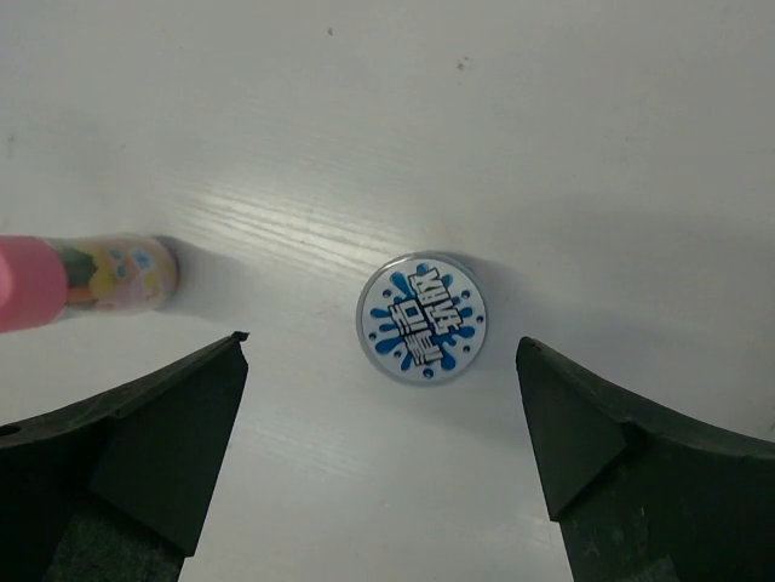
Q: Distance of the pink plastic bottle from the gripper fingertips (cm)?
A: 15.8
